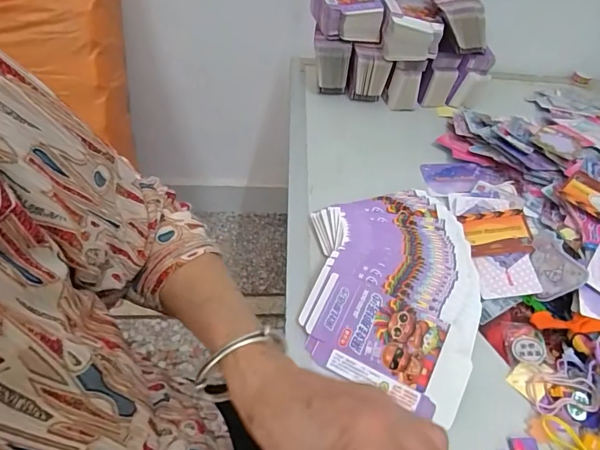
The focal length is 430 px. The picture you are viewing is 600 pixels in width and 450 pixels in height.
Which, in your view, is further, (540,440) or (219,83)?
(219,83)

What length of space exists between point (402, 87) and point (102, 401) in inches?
23.88

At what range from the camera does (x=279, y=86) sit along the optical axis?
3.731 feet

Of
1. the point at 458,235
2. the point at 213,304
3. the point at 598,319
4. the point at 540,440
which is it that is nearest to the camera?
the point at 213,304

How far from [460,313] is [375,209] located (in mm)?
147

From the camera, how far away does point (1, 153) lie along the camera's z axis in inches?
7.50

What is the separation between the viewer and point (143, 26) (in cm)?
121.9

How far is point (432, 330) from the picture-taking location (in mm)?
386

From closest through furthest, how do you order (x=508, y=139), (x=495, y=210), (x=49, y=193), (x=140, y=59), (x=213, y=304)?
(x=49, y=193)
(x=213, y=304)
(x=495, y=210)
(x=508, y=139)
(x=140, y=59)

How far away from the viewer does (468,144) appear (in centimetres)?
61.3

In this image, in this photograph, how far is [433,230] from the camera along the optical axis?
0.47 meters

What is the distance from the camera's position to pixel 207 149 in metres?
1.33

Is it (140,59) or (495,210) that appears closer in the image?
(495,210)

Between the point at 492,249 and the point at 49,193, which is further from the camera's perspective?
the point at 492,249

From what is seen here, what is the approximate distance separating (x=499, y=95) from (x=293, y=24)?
1.973 feet

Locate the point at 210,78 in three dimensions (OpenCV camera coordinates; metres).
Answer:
(-0.260, -0.435, 1.275)

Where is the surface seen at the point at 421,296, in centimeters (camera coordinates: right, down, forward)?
(11.9, 6.8, 40.6)

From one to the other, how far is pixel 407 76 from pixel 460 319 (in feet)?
1.38

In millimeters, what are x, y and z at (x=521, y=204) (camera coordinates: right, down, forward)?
(279, -26, 513)

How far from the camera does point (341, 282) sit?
0.42 m

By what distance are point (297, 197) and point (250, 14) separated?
2.845 feet

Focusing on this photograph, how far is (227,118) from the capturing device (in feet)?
4.17

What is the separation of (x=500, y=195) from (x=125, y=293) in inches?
17.38
